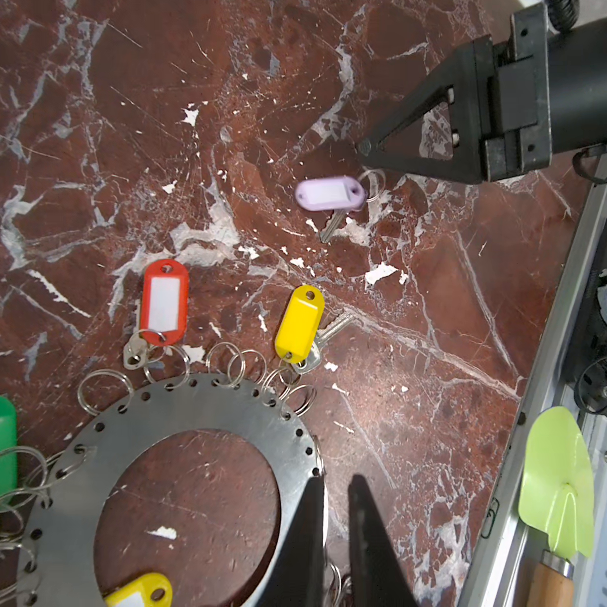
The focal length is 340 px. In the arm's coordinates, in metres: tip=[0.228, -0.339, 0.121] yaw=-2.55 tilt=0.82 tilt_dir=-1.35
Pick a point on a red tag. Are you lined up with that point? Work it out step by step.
Red tag: at (164, 279)
Going straight down, the gripper lands at: (264, 453)
Offset right in the image: about -0.060 m
Offset up in the image: about 0.086 m
Image right, in the arm's axes = (cos(yaw), sin(yaw)) = (cos(-2.55), sin(-2.55)) = (-0.830, -0.558)
Image up, in the arm's axes = (-sin(yaw), cos(yaw)) = (0.558, -0.830)
Move = offset right * image right + offset up * image up = -0.060 * (-0.830, -0.558) + 0.086 * (0.558, -0.830) = (0.098, -0.038) m
New position = tip + move = (0.228, -0.339) + (0.098, -0.038) = (0.326, -0.377) m
Length of the move = sqrt(0.098^2 + (-0.038)^2) = 0.105 m
Lined up (within 0.02 m)? 0.105 >= 0.02, so no
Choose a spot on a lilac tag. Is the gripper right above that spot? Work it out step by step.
Lilac tag: at (330, 192)
Going straight down, the gripper lands at: (264, 453)
Offset right in the image: about 0.036 m
Offset up in the image: about 0.157 m
Image right, in the arm's axes = (cos(yaw), sin(yaw)) = (cos(-2.55), sin(-2.55)) = (-0.830, -0.558)
Image up, in the arm's axes = (-sin(yaw), cos(yaw)) = (0.558, -0.830)
Move = offset right * image right + offset up * image up = 0.036 * (-0.830, -0.558) + 0.157 * (0.558, -0.830) = (0.058, -0.150) m
New position = tip + move = (0.228, -0.339) + (0.058, -0.150) = (0.286, -0.489) m
Length of the move = sqrt(0.058^2 + (-0.150)^2) = 0.161 m
Lined up (within 0.02 m)? 0.161 >= 0.02, so no
